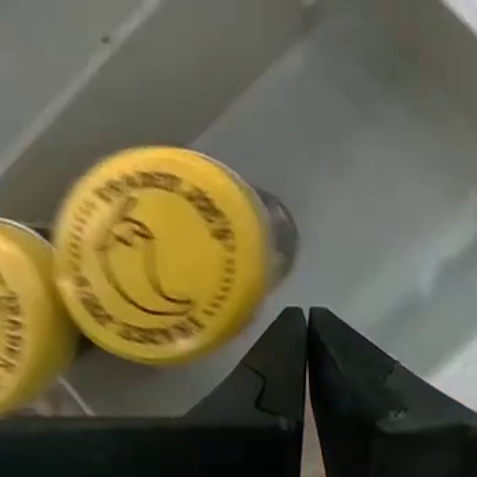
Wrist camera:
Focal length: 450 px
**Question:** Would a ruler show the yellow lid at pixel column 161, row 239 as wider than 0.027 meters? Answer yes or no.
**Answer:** yes

